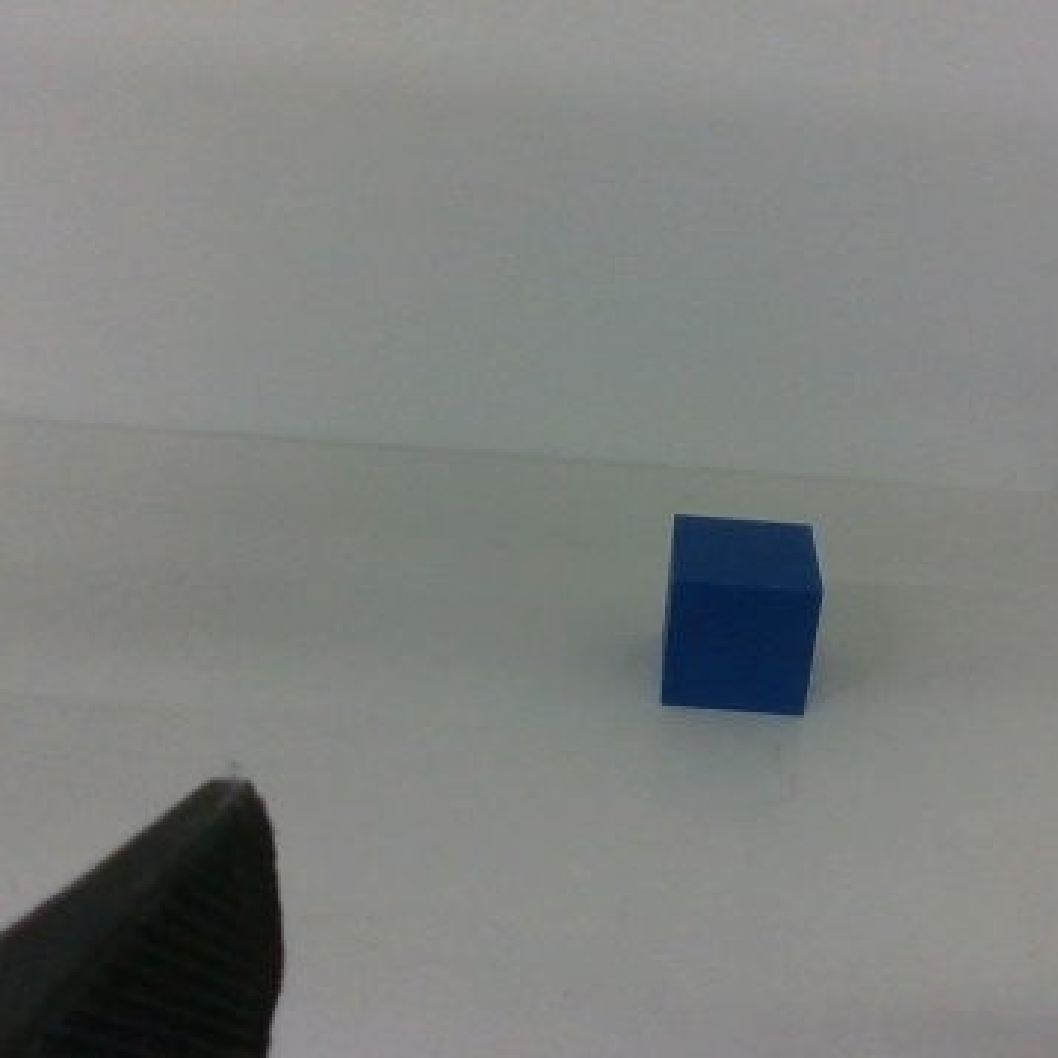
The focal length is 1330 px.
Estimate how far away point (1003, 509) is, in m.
0.643
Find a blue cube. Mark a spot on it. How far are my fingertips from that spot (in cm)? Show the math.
Where the fingertips would meet: at (689, 879), depth ≈ 11.9 cm
Blue cube: at (740, 613), depth ≈ 44.1 cm
Forward = object depth − fingertip depth = 44.1 − 11.9 = 32.2 cm
Right of the fingertips ≈ 3.5 cm
Down from the fingertips ≈ -0.2 cm
Distance = √(forward² + right² + down²) = √(32.2² + 3.5² + (-0.2)²) = 32.4 cm
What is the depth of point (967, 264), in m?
0.611
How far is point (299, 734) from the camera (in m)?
0.437
